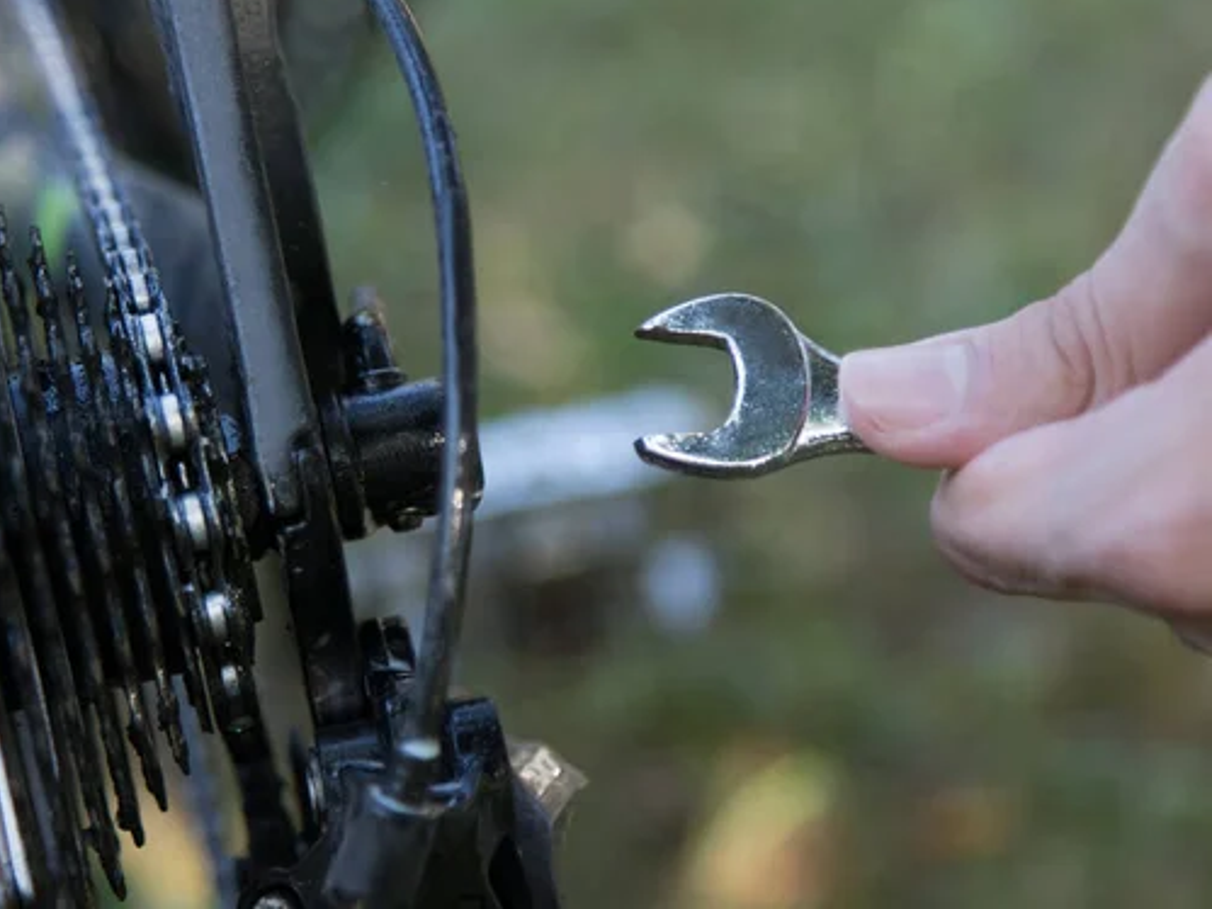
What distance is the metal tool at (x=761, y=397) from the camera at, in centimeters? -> 26.7 cm.
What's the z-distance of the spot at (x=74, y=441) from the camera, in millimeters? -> 240 mm.
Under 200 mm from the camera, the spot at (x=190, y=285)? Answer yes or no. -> No.
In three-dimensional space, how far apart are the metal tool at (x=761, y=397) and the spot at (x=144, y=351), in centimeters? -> 7.0 cm.
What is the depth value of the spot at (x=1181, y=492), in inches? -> 9.0 in.
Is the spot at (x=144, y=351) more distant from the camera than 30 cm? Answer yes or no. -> No.
